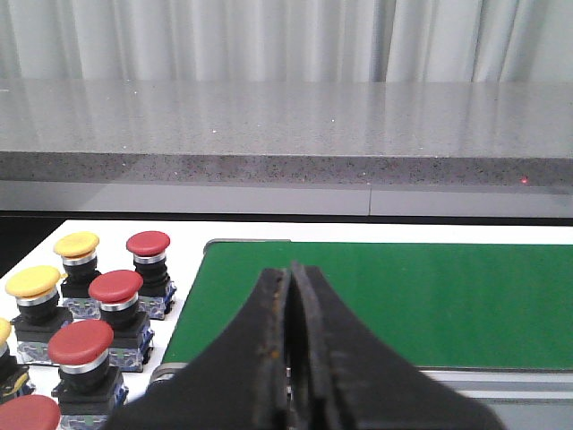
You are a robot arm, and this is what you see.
Mirror the photo across its vertical centre line. From the green conveyor belt @ (484, 306), which way is the red mushroom-head push button @ (27, 412) now, right or left? right
To crop this photo so the red mushroom-head push button @ (27, 412) is cut out but the green conveyor belt @ (484, 306) stays in, which side should be trimmed: right or left? left
